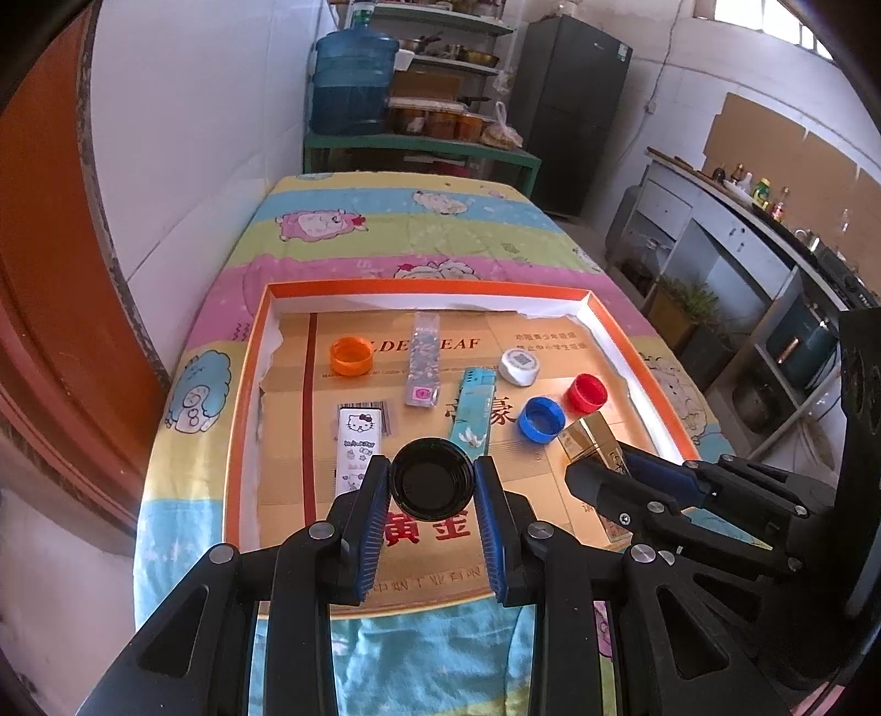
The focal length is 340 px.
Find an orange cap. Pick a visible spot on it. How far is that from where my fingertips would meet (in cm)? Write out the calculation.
Where the fingertips would meet: pixel (433, 465), depth ≈ 13.1 cm
Orange cap: pixel (351, 357), depth ≈ 23.3 cm
Ahead = object depth - fingertip depth = 23.3 - 13.1 = 10.2 cm
Right of the fingertips ≈ -5.8 cm
Down from the fingertips ≈ -4.9 cm
Total distance = √(ahead² + right² + down²) = √(10.2² + (-5.8)² + (-4.9)²) = 12.7 cm
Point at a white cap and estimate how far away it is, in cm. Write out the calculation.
Pixel: (519, 365)
Opposite edges: (501, 358), (537, 376)
Size in pixels = √((537 - 501)² + (376 - 358)²) = 40 px
True size ≈ 2.9 cm
Distance from the camera = focal length · true size / size in pixels = 340 · 2.9 / 40 = 24.6 cm
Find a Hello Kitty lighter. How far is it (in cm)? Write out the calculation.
Pixel: (359, 435)
Opposite edges: (337, 450), (380, 451)
Size in pixels = √((380 - 337)² + (451 - 450)²) = 43 px
True size ≈ 2.4 cm
Distance from the camera = focal length · true size / size in pixels = 340 · 2.4 / 43 = 19.0 cm
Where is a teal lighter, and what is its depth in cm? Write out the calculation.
Pixel: (472, 408)
Opposite edges: (455, 411), (491, 415)
Size in pixels = √((491 - 455)² + (415 - 411)²) = 36 px
True size ≈ 2.3 cm
Distance from the camera = focal length · true size / size in pixels = 340 · 2.3 / 36 = 21.7 cm
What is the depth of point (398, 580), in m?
0.150
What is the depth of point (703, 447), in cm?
24.2
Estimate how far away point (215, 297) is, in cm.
27.0
